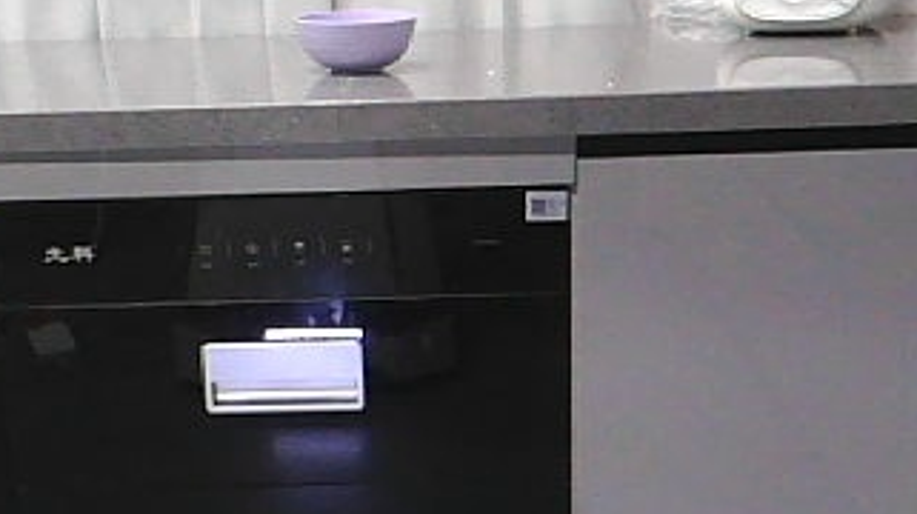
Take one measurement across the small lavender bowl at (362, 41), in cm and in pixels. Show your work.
Physical size ~ 11.4 cm
Edge pixels: (301, 41), (409, 41)
Apparent size = 409 - 301 = 108 px
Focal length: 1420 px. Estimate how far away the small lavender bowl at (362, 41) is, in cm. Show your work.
Depth = focal length * physical size / apparent size = 1420 * 11.4 / 108 = 149.9 cm
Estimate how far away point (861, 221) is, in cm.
136.1
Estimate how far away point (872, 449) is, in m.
1.441
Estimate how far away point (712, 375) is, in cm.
142.3
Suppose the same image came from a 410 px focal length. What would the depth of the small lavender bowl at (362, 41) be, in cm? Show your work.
Depth = focal length * physical size / apparent size = 410 * 11.4 / 108 = 43.3 cm
